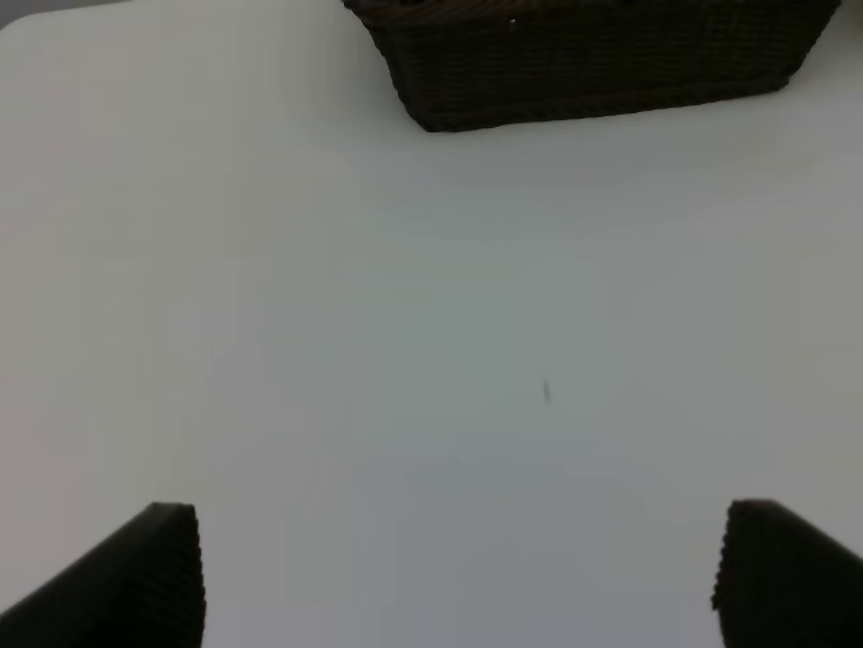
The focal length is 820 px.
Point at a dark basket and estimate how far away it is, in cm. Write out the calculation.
Pixel: (593, 61)
Edge pixels: (387, 66), (800, 66)
Apparent size = 800 - 387 = 413 px
True size ≈ 24.0 cm
Depth = focal length · true size / apparent size = 820 · 24.0 / 413 = 47.7 cm
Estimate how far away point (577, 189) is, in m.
0.471
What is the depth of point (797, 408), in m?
0.384
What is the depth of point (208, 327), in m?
0.432
